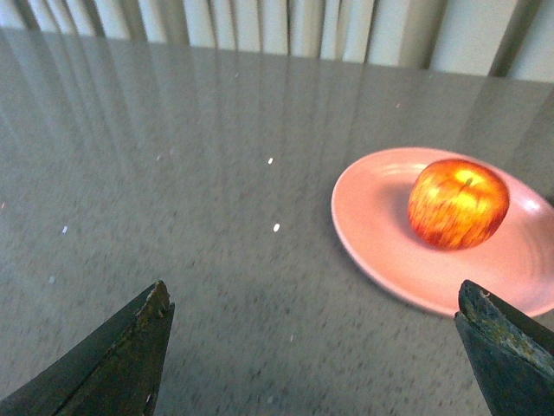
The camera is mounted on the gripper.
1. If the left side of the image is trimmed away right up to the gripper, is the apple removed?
no
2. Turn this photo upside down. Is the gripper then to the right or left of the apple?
right
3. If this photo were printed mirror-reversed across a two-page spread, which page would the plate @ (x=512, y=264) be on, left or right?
left
